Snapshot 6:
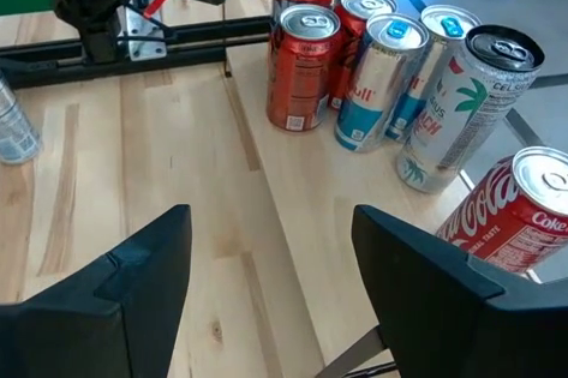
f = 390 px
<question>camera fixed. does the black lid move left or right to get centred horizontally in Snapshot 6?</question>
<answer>Left</answer>
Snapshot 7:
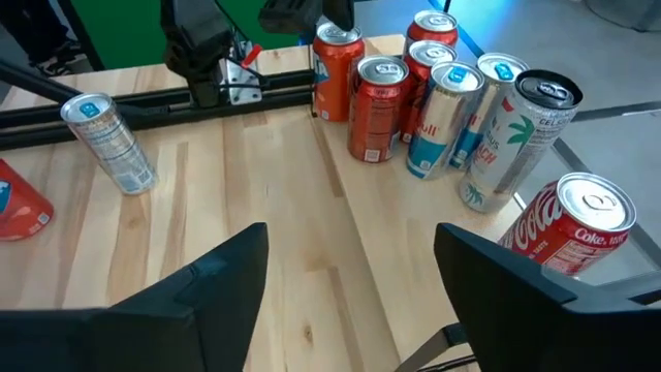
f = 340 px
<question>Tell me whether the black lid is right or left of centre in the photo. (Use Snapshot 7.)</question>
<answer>Right</answer>
